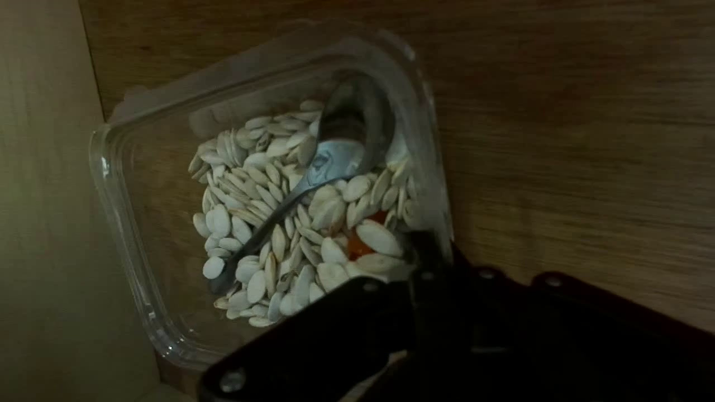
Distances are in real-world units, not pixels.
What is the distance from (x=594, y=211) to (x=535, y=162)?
3.2 cm

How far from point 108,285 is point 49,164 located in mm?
122

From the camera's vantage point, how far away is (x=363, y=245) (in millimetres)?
184

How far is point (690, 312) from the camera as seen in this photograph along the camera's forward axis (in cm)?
17.4

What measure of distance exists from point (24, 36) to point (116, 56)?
5.5 centimetres

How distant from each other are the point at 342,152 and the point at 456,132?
55 millimetres

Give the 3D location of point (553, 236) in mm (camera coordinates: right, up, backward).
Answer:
(90, -15, -190)

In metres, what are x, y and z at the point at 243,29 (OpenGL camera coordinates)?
(-0.065, 0.098, -0.231)

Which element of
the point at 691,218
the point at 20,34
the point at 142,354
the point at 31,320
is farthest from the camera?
the point at 142,354

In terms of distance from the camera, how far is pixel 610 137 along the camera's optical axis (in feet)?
0.540

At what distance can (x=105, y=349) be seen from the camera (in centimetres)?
38.2

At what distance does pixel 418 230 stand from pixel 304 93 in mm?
95

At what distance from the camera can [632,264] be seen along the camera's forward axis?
178 mm

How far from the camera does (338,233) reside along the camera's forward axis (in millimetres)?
192

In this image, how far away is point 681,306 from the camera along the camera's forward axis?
0.175m

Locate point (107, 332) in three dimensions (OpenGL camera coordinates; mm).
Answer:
(-233, -120, -381)

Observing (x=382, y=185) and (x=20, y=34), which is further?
(x=20, y=34)

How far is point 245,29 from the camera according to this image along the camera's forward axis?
230mm

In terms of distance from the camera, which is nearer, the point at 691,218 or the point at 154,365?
the point at 691,218

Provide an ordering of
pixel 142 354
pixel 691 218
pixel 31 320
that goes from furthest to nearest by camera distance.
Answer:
1. pixel 142 354
2. pixel 31 320
3. pixel 691 218

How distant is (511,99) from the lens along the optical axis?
0.581 ft

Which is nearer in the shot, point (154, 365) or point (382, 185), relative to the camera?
point (382, 185)

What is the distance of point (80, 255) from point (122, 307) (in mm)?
73
